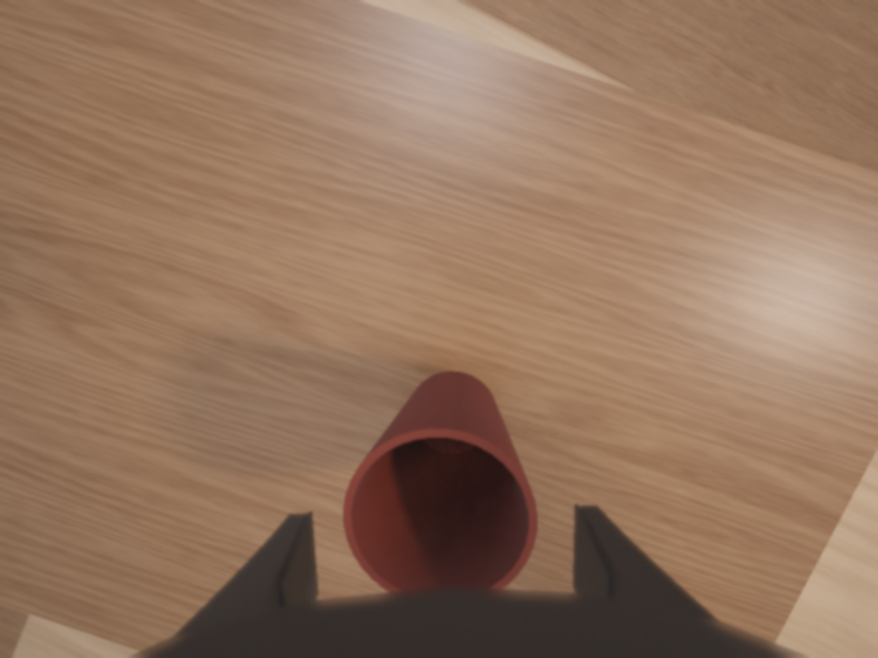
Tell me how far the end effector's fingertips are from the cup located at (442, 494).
17.1 centimeters

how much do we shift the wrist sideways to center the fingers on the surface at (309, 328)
left by 6.8 centimeters

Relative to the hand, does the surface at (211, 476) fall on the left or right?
left

